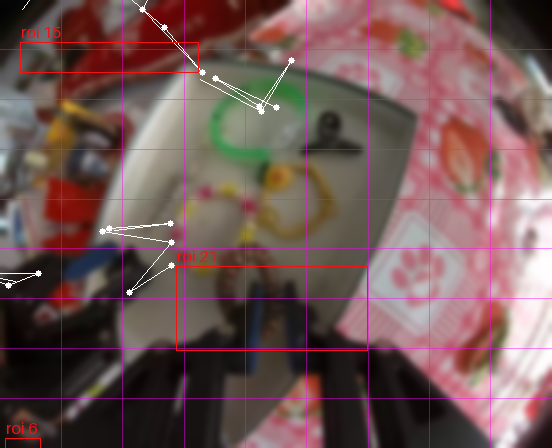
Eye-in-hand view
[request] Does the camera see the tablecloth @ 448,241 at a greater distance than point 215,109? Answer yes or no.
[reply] no
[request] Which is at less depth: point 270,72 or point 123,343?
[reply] point 270,72
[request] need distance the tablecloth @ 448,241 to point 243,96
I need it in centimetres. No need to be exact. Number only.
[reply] 20
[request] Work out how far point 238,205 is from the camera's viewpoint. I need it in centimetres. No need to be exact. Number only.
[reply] 15
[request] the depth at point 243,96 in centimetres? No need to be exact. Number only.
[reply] 15
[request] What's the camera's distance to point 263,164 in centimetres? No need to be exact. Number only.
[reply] 14
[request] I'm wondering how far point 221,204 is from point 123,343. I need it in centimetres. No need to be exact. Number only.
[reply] 20
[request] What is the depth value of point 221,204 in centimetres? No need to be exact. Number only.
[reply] 15
